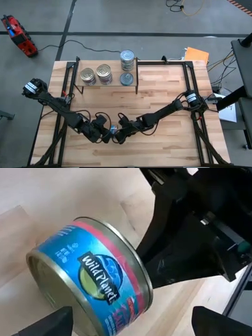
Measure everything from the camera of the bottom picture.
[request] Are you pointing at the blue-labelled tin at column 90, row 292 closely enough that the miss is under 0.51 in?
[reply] no
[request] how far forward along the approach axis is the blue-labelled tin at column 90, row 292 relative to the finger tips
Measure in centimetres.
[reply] 0.6 cm.
